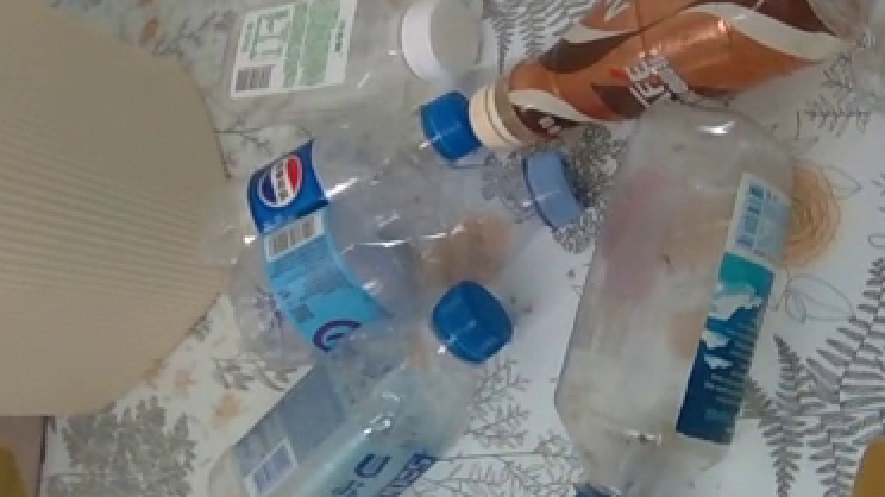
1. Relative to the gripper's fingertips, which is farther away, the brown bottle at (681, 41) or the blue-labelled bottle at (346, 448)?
blue-labelled bottle
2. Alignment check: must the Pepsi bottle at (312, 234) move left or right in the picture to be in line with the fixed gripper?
right
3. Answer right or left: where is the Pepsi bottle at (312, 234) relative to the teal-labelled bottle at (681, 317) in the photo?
left
